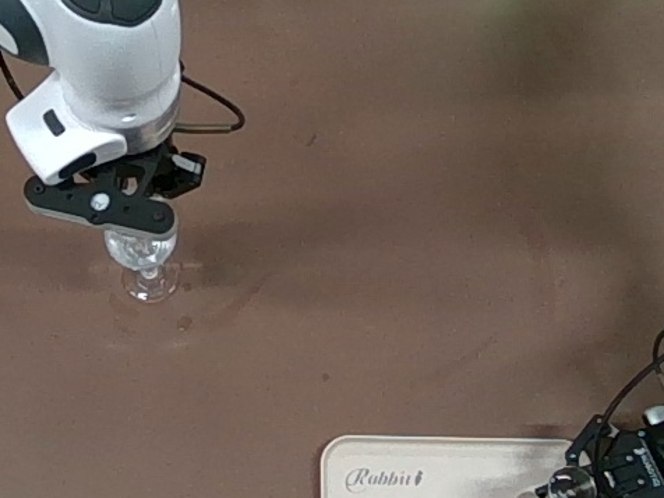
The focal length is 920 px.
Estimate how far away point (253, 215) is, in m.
1.162
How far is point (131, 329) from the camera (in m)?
1.113
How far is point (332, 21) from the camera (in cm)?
125.9
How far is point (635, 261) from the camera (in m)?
1.125
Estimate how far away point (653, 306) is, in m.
1.106
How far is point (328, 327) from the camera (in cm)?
110.5
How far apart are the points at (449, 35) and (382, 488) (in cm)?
61.8
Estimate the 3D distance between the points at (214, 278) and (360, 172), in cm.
23.7
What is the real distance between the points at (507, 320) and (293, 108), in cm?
38.1
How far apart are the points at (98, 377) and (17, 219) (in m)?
0.231
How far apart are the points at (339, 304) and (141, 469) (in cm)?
30.7
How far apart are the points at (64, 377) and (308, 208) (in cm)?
36.8
